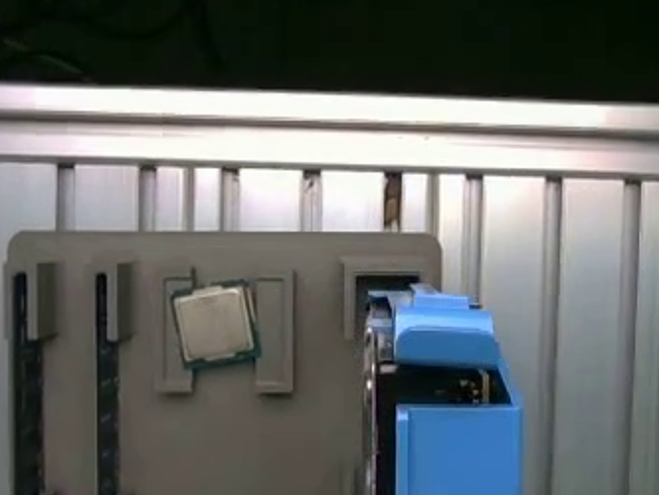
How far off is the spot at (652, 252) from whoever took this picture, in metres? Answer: Close to 0.384 metres.
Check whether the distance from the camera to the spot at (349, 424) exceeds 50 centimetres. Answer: No.
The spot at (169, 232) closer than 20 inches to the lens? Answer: Yes.
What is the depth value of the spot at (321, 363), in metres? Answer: I'd say 0.379 metres.
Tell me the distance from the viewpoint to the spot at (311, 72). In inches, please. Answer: 48.9 inches, roughly.
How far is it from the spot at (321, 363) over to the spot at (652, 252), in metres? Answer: I get 0.174 metres.
